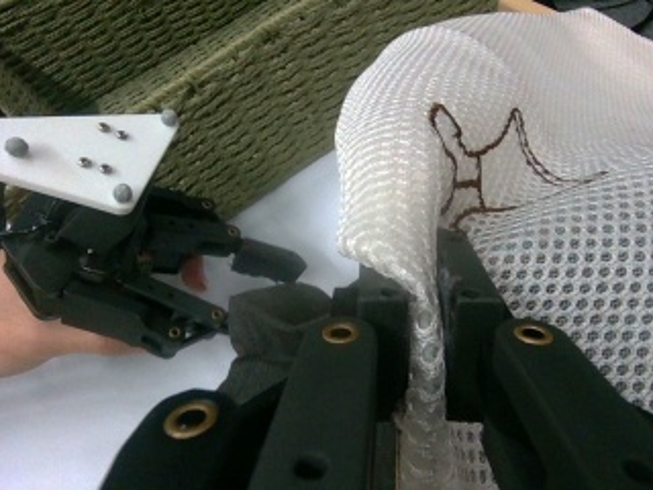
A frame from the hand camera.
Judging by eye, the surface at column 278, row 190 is 14 inches from the camera.
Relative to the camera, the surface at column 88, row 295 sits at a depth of 8 inches.
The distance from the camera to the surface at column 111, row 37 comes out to 18 inches.
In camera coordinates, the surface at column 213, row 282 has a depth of 13 inches.
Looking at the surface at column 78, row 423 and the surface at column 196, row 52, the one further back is the surface at column 196, row 52.
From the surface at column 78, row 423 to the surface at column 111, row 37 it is 14 inches.
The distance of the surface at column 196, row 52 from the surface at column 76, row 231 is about 15 inches.
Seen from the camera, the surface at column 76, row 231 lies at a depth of 8 inches.
